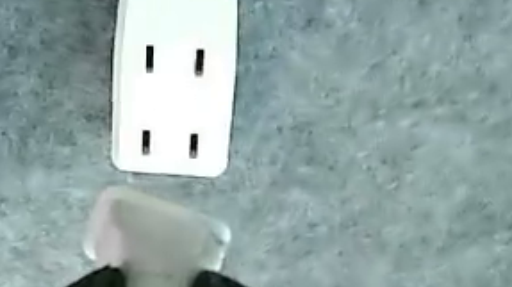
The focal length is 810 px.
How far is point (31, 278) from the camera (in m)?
0.25
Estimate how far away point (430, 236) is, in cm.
26.5
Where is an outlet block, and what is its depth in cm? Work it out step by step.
Pixel: (173, 73)
Opposite edges: (112, 56), (235, 61)
Span in the image = √((235 − 112)² + (61 − 56)²) = 123 px
Physical span ≈ 3.0 cm
Depth = focal length × physical span / span in the image = 810 × 3.0 / 123 = 19.8 cm
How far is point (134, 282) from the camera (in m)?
0.12
